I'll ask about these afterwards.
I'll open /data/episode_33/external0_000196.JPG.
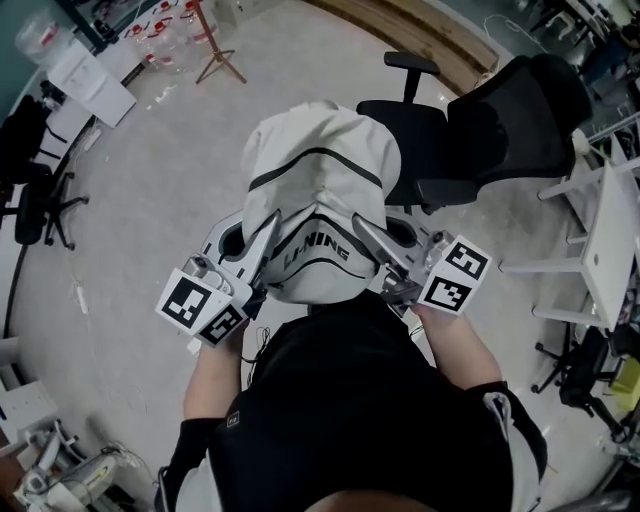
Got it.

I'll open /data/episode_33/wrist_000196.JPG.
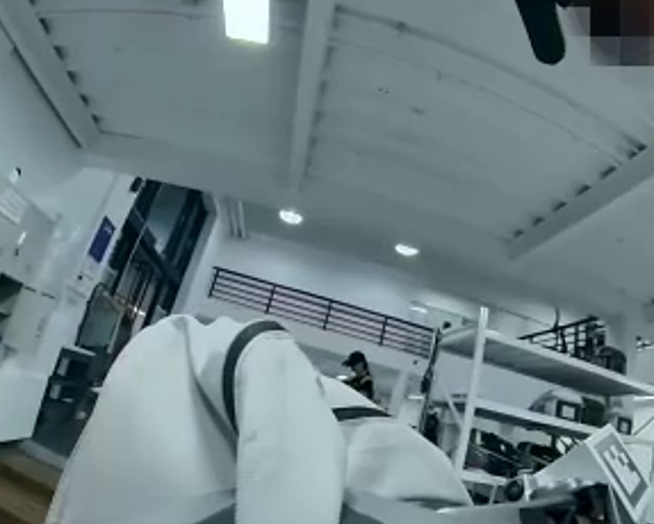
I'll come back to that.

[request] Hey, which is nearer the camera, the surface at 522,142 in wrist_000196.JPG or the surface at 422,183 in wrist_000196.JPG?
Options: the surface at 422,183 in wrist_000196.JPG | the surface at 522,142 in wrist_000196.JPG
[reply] the surface at 522,142 in wrist_000196.JPG
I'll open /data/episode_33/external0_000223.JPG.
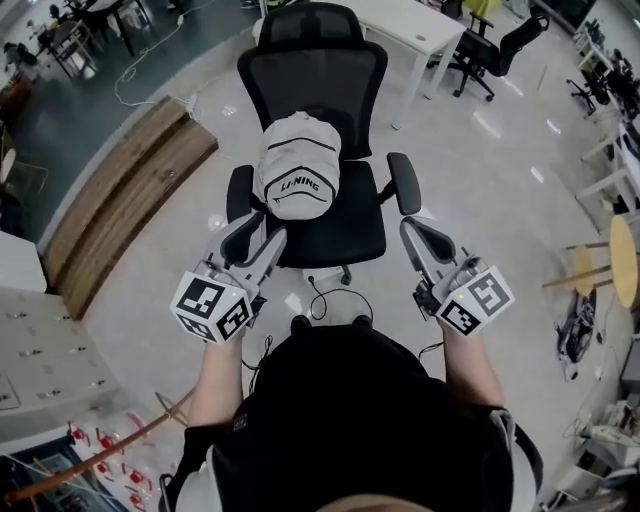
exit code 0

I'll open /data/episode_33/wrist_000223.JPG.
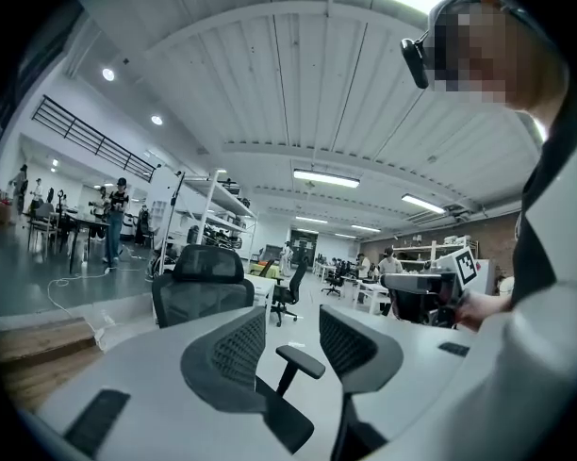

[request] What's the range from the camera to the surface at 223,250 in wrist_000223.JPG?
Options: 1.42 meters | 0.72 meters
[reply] 0.72 meters
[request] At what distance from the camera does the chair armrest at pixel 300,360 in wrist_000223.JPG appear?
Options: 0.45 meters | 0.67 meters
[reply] 0.45 meters
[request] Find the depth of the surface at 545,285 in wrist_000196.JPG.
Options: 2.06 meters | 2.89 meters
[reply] 2.89 meters
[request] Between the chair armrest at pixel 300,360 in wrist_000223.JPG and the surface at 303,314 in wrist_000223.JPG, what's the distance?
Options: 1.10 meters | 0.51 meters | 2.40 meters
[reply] 2.40 meters
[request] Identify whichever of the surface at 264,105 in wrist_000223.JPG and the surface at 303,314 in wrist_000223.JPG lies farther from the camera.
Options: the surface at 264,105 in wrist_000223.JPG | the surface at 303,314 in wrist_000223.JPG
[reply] the surface at 303,314 in wrist_000223.JPG
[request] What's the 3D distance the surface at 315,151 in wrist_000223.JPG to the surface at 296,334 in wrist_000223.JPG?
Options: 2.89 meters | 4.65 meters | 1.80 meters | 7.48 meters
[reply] 2.89 meters
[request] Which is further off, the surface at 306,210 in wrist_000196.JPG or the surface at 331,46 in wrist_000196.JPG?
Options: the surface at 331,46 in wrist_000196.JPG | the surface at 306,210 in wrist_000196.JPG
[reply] the surface at 306,210 in wrist_000196.JPG
